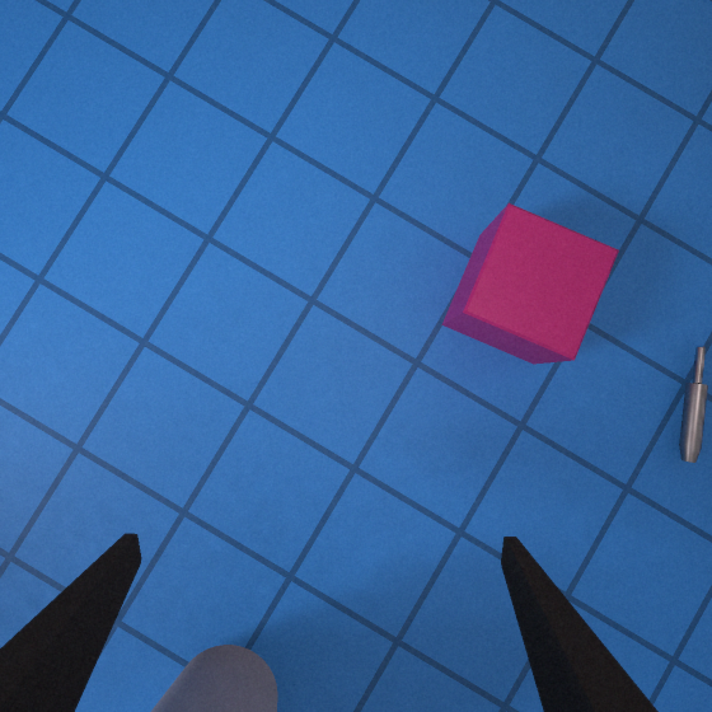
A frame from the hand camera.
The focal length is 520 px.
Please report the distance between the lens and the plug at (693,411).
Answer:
24.3 cm
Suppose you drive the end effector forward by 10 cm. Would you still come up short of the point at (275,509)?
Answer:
no
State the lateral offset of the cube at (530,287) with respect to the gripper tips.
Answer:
7.8 cm right
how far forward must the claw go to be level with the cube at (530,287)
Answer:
7.9 cm
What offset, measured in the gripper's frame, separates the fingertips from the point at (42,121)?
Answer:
14.2 cm left / 12.4 cm up / 15.3 cm forward
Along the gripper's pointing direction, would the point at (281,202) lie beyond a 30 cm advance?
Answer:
no
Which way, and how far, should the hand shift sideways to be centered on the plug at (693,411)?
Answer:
16.7 cm right
